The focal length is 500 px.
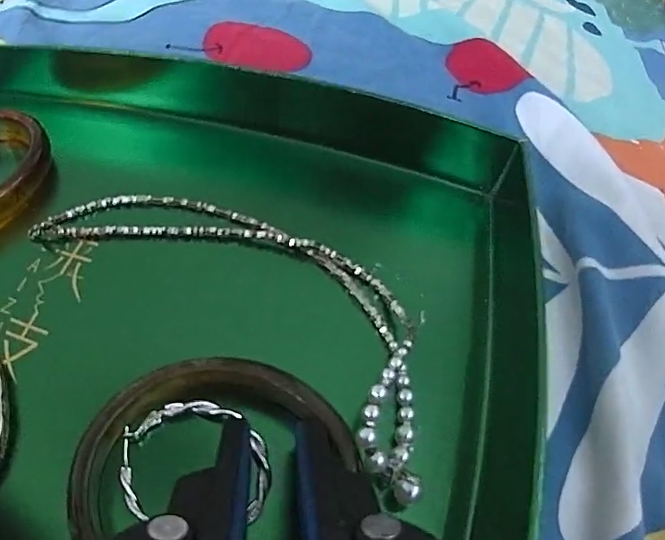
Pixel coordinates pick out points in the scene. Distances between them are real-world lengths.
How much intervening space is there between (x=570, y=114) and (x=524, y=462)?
183mm

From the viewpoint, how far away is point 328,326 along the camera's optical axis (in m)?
0.16

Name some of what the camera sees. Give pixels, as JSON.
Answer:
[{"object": "dark bangle", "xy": [215, 374]}, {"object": "twisted silver ring", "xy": [190, 407]}]

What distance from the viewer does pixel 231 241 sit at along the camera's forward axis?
0.17 m

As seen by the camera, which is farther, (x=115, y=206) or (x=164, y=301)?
(x=115, y=206)

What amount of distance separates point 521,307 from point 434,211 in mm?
63

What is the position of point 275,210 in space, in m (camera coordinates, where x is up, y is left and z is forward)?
(0.022, 0.021, 0.184)

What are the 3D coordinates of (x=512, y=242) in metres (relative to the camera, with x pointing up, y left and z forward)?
(0.010, -0.064, 0.169)

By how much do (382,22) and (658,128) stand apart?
205 millimetres

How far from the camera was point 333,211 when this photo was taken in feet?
0.62

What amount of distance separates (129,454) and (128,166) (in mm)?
119

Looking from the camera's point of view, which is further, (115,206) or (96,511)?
(115,206)

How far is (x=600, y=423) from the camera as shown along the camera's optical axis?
0.456ft

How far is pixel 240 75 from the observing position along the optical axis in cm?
19.1

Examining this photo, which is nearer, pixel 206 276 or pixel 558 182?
pixel 206 276

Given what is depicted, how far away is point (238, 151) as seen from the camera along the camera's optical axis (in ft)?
0.66

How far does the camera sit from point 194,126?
0.21 metres

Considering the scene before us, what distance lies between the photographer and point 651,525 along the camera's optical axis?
11.7cm
